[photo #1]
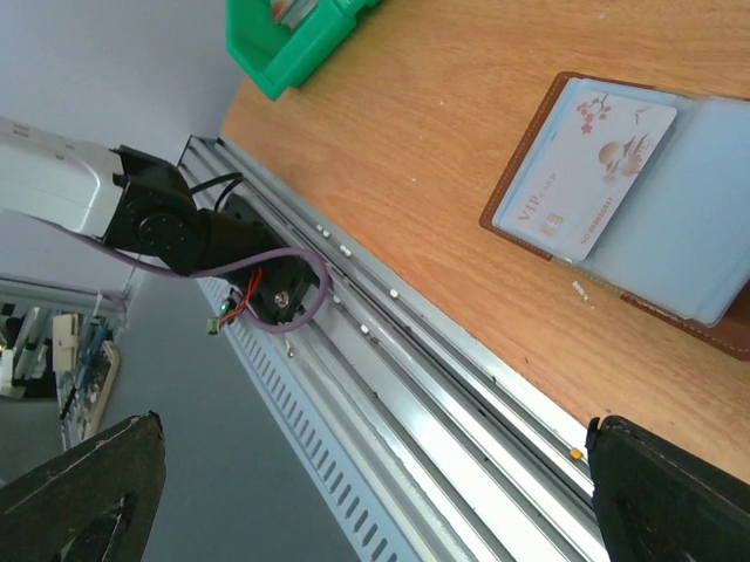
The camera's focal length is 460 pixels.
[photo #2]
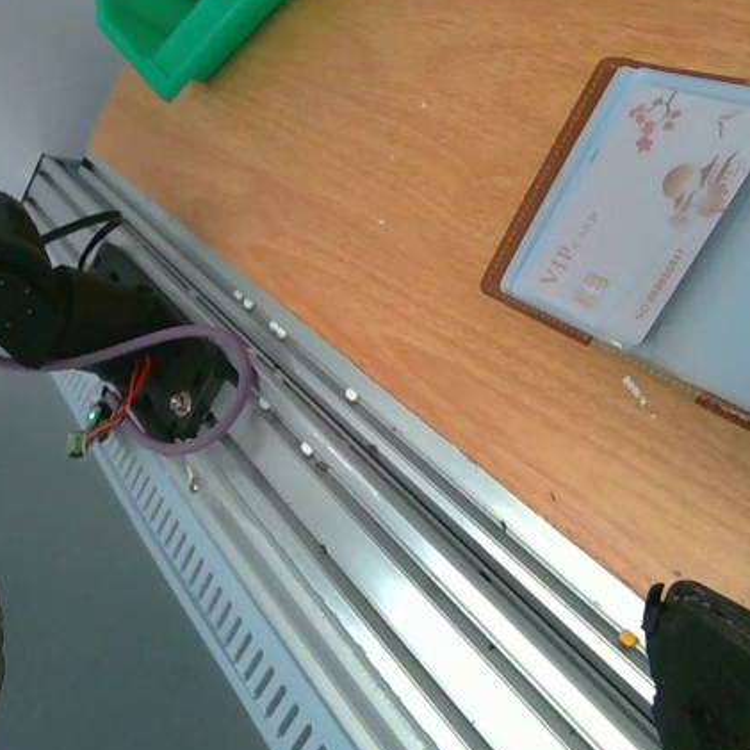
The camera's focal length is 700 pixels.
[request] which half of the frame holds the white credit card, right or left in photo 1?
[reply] Right.
